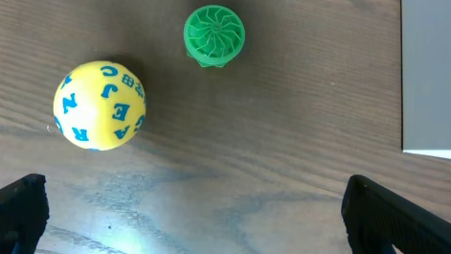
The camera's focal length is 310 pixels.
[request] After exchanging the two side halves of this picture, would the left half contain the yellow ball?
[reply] no
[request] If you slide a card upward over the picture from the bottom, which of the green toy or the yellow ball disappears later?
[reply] the green toy
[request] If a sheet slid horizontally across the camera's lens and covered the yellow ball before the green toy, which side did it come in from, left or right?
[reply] left
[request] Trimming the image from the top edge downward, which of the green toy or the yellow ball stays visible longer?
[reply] the yellow ball
